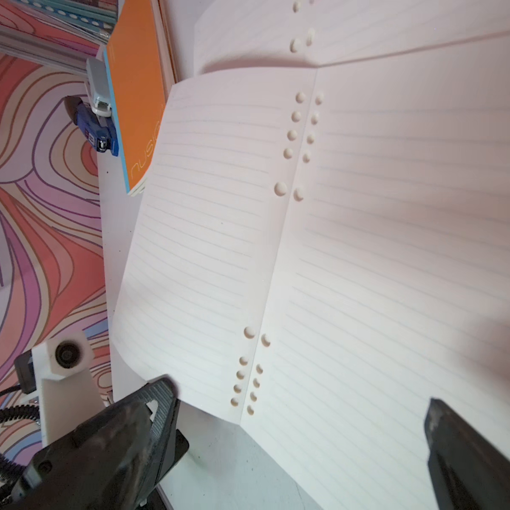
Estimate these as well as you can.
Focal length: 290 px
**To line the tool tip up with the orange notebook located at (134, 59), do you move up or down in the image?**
Up

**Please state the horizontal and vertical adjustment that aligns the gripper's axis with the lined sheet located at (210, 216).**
Left 5.8 cm, up 2.1 cm

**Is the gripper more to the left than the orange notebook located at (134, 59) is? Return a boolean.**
False

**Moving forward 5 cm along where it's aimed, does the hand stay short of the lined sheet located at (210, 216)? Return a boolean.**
True

